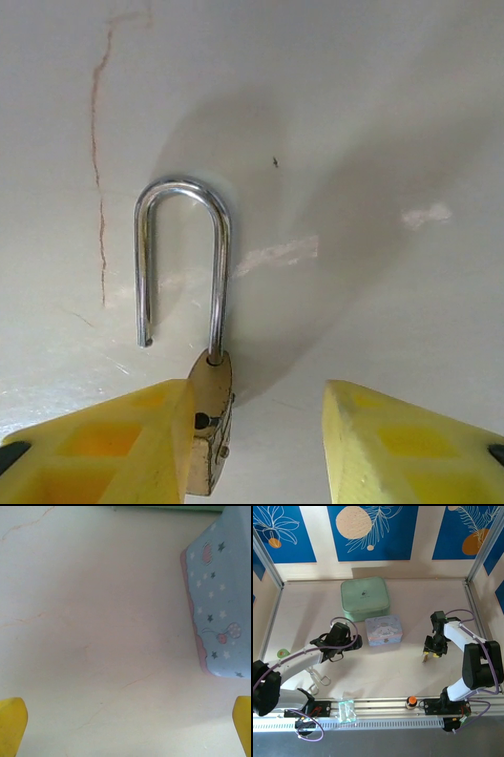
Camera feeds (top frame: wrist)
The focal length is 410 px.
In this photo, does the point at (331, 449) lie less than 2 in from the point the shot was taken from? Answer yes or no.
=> no
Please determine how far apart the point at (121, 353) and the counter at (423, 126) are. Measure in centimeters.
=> I'd say 10.5 cm.
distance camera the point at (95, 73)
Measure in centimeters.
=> 8.7 cm.
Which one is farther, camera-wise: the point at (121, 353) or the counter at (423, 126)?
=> It's the point at (121, 353).
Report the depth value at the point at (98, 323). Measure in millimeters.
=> The depth is 123 mm.
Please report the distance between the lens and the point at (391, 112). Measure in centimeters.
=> Depth: 8.6 cm.
